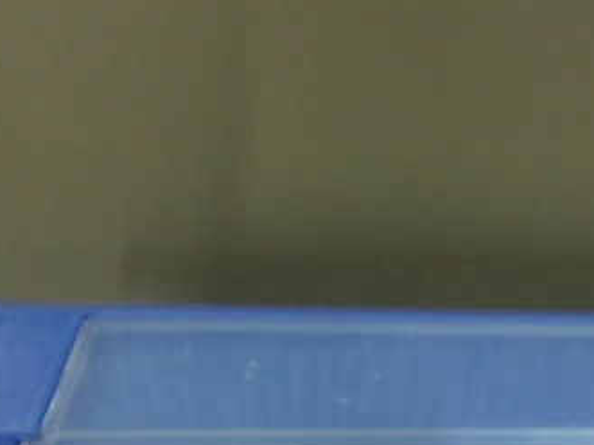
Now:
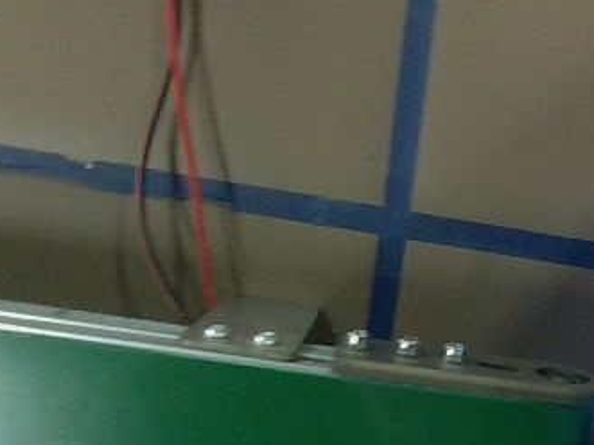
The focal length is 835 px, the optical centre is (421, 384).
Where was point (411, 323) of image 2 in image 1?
out of view
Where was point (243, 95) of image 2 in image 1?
out of view
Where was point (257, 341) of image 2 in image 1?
out of view
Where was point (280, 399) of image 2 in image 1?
out of view
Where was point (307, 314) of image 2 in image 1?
out of view
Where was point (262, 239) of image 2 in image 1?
out of view
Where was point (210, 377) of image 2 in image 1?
out of view
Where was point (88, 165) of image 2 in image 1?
out of view
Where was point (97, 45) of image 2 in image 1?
out of view
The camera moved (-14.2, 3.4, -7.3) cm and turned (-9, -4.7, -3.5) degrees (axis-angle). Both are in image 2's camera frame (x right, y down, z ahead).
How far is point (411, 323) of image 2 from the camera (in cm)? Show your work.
In image 1: out of view, so can't triangulate
Depth by eye ≈ 30.8 cm
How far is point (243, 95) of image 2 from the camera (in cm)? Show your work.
In image 1: out of view, so can't triangulate
Depth by eye ≈ 28.5 cm
